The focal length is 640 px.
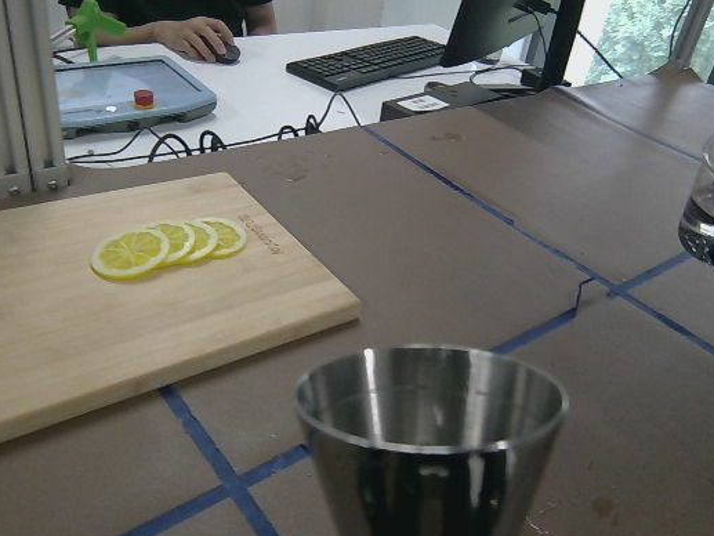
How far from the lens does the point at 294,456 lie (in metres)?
0.392

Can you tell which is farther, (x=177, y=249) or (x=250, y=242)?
(x=250, y=242)

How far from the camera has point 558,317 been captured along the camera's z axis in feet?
1.785

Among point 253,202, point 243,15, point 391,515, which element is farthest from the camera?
point 243,15

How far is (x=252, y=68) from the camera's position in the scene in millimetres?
1273

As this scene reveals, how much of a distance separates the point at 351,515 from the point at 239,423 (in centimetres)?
31.4

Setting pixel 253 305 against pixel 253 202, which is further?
pixel 253 202

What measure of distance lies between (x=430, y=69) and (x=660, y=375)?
3.474ft

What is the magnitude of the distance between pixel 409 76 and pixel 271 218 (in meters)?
0.879

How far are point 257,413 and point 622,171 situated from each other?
0.616m

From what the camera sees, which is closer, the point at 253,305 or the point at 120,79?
the point at 253,305

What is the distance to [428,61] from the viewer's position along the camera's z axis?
1.417 metres

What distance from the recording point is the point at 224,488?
0.368 metres

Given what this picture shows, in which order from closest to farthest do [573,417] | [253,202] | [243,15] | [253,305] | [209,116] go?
[573,417]
[253,305]
[253,202]
[209,116]
[243,15]

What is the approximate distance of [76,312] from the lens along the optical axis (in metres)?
0.449

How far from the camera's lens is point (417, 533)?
10.4 centimetres

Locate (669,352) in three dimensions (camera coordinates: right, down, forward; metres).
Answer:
(0.256, 0.070, 0.521)

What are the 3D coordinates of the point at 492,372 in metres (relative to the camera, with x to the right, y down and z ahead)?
(0.029, 0.023, 0.138)

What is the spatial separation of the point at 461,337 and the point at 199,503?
0.780 feet

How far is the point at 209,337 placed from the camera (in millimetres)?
446

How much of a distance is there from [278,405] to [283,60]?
106.1cm

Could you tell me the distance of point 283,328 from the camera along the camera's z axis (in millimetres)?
466

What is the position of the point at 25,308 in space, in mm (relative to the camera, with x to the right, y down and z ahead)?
(-227, 28, 445)
